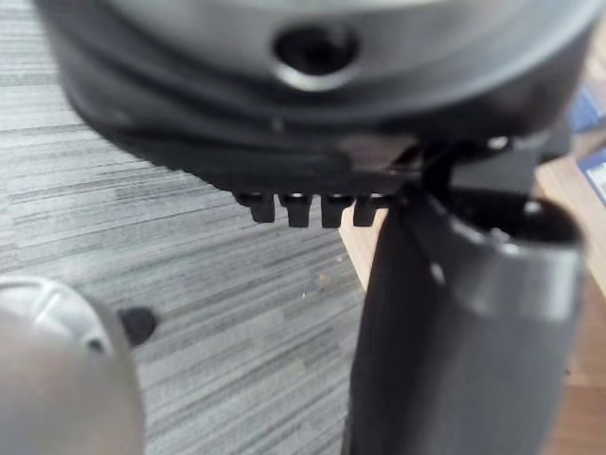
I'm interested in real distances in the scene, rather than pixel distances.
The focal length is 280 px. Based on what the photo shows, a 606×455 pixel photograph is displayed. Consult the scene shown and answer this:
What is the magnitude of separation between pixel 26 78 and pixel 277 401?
855 millimetres

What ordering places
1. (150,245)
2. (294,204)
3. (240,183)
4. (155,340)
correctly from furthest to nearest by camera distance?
(150,245) → (155,340) → (294,204) → (240,183)

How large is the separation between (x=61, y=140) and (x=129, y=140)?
72.0 centimetres

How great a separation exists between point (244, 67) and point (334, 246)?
709 millimetres

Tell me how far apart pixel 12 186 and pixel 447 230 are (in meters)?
0.745

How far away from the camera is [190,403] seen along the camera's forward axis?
1.696 ft

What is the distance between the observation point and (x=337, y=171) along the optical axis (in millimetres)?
62

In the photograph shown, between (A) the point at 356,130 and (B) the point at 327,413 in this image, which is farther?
(B) the point at 327,413

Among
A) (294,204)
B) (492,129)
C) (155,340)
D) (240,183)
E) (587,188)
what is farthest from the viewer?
(155,340)

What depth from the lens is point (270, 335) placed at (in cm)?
61.2

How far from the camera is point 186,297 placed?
0.566 metres

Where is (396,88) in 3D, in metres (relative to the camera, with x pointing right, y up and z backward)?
(0.013, 0.024, -0.044)

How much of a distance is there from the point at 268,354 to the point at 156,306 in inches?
9.51

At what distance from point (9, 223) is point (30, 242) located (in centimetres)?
5.0

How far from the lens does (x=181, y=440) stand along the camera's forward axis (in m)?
0.495

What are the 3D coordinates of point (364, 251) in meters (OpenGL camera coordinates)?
(0.124, -0.020, -0.720)

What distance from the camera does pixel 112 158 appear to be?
23.18 inches

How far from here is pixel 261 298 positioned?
2.058ft

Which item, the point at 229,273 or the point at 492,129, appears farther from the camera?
the point at 229,273

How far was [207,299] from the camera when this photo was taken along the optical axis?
58.1cm

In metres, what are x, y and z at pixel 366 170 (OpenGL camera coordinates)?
(0.011, 0.016, -0.061)

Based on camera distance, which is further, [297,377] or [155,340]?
[297,377]

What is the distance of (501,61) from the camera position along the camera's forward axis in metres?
0.041
